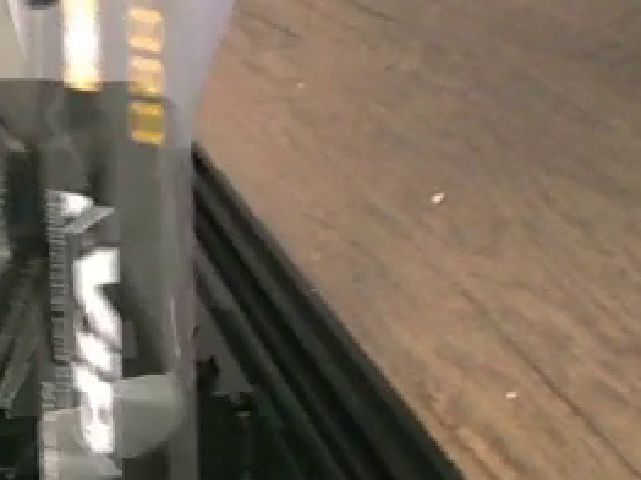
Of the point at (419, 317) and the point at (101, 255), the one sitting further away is the point at (419, 317).
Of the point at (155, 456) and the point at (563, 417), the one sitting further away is the point at (563, 417).
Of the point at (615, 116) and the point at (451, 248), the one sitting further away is the point at (451, 248).
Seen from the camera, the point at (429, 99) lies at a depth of 15.4 inches.
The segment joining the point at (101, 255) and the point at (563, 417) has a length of 8.7 inches.
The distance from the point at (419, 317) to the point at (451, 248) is 1.1 inches.
